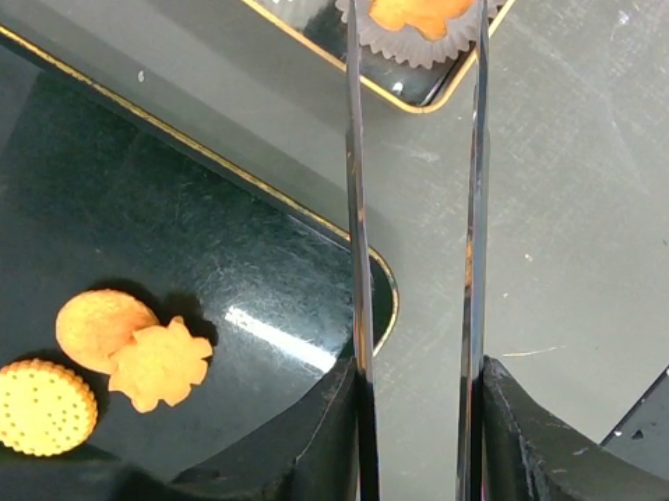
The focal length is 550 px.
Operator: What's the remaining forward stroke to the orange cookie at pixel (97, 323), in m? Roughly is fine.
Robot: 0.06 m
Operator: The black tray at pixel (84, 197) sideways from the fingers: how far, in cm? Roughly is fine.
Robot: 14 cm left
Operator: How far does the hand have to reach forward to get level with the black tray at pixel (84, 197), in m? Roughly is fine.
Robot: 0.10 m
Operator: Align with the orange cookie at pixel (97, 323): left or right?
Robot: Left
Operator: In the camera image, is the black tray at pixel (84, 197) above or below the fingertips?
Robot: Above
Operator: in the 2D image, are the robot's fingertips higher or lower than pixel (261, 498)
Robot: Higher
